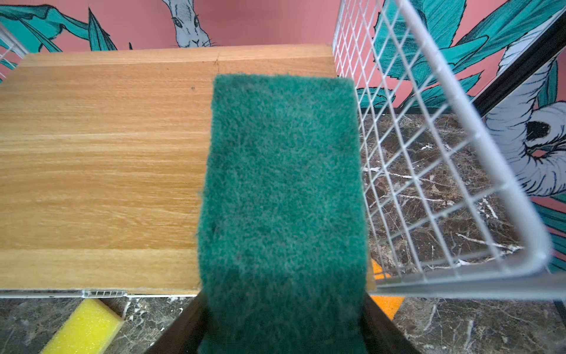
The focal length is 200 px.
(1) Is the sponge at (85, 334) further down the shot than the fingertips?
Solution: Yes.
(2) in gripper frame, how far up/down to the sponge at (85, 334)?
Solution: Down 22.3 centimetres.
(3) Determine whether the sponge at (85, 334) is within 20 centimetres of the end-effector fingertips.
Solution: No.
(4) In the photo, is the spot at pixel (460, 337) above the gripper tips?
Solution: No.
